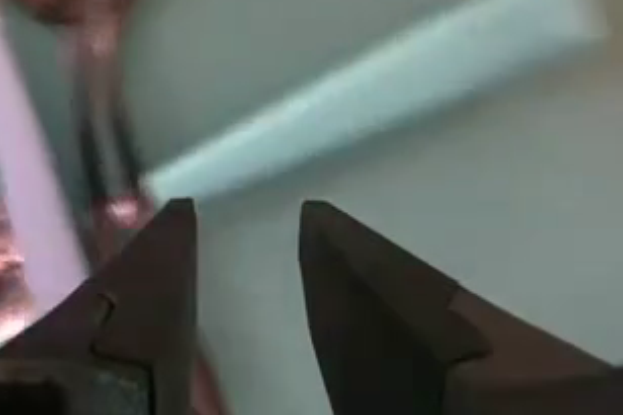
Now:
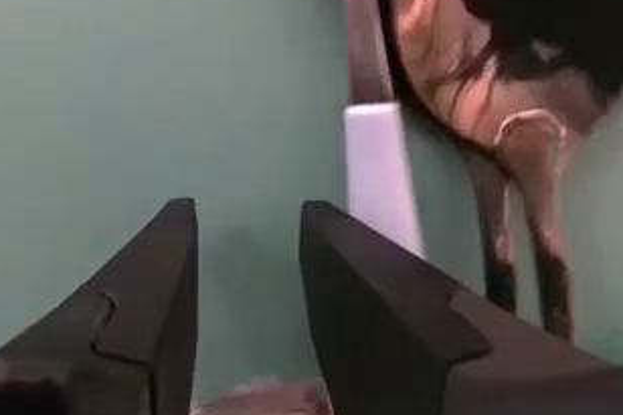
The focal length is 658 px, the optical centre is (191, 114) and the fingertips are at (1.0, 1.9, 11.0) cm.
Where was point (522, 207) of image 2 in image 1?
[100, 80]
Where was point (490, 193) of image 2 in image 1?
[78, 70]
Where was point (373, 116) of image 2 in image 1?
out of view
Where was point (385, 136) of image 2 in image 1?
out of view
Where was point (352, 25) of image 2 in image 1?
out of view
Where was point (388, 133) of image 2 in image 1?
out of view
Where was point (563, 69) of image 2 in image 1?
out of view
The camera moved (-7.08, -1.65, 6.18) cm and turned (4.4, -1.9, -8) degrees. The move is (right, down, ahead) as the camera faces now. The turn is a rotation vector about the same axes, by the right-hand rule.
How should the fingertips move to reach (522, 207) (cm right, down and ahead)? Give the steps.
Same point in image 1: (100, 80)
Lens distortion: small
Corrected for the turn = (100, 80) rotated by (-4.4, 1.9, 8) degrees = (124, 120)
Disparity in x = 124 − 522 = -398 px
Pixels from centre = 124 − 191 = -67 px
Depth = (focal length × move right − pixels from centre × move ahead) / disparity = (658 × (-7.08) − (-67) × 6.18) / (-398) = (-4658.64 − (-414.06)) / (-398) = -4244.58 / (-398) = 10.7 cm
Right of the camera = (x − centre x) × depth / focal length = (522 − 191) × 10.7 / 658 = 5.4 cm
Down from the camera = (y − centre y) × depth / focal length = (207 − 114) × 10.7 / 658 = 1.5 cm
Offset = (right, down, depth) − fingertips = (5.4, 1.5, 10.7) − (1.0, 1.9, 11.0) = (4.4, -0.4, -0.3) cm
Between the fingers? maybe
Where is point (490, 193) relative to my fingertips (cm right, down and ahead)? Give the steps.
Same point in image 1: (78, 70)
Lens distortion: small
Corrected for the turn = (78, 70) rotated by (-4.4, 1.9, 8) degrees = (104, 107)
Disparity in x = 104 − 490 = -386 px
Pixels from centre = 104 − 191 = -87 px
Depth = (focal length × move right − pixels from centre × move ahead) / disparity = (658 × (-7.08) − (-87) × 6.18) / (-386) = (-4658.64 − (-537.66)) / (-386) = -4120.98 / (-386) = 10.7 cm
Right of the camera = (x − centre x) × depth / focal length = (490 − 191) × 10.7 / 658 = 4.9 cm
Down from the camera = (y − centre y) × depth / focal length = (193 − 114) × 10.7 / 658 = 1.3 cm
Offset = (right, down, depth) − fingertips = (4.9, 1.3, 10.7) − (1.0, 1.9, 11.0) = (3.9, -0.6, -0.3) cm
Between the fingers? maybe
